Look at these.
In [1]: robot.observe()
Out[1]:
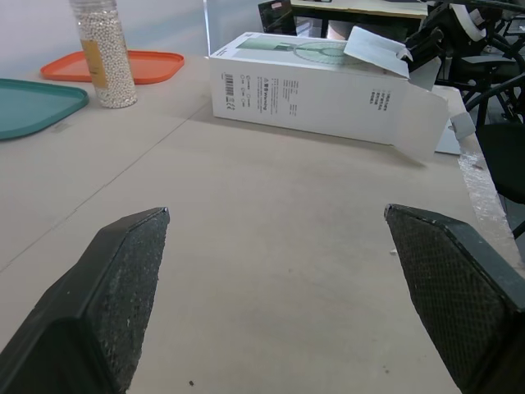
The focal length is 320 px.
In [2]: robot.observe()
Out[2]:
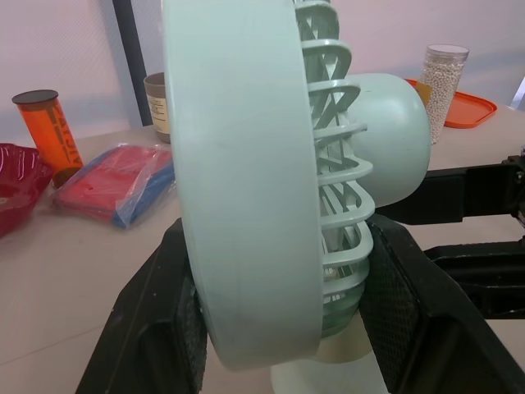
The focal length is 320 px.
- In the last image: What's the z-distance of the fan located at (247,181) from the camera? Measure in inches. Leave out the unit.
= 2.3
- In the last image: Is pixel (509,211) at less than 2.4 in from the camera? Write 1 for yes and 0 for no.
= 0
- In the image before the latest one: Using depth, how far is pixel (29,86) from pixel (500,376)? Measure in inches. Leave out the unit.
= 25.5
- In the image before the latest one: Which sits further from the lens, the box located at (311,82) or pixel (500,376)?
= box located at (311,82)
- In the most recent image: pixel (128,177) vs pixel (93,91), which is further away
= pixel (93,91)
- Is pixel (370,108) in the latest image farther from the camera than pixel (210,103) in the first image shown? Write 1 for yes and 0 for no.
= 0
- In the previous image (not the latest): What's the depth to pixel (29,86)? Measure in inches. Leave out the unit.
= 20.0
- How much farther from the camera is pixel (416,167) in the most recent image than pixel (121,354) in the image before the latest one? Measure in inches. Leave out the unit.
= 1.5
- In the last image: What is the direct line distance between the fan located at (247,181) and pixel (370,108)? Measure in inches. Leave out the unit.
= 2.4
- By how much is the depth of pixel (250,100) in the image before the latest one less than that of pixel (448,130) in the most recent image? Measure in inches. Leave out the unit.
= 5.6
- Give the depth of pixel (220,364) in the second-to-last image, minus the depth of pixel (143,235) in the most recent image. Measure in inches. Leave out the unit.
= -6.7
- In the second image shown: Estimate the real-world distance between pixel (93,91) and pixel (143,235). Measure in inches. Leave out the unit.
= 15.8
